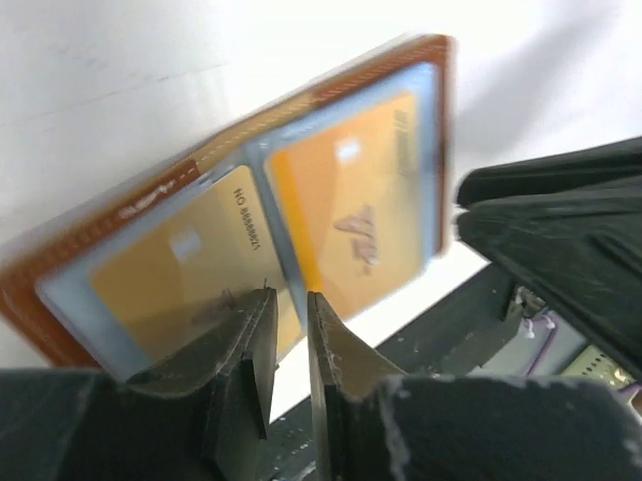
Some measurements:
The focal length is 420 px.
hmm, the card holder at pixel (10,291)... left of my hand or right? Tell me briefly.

To grasp the card holder at pixel (10,291), the jaws have to slide left.

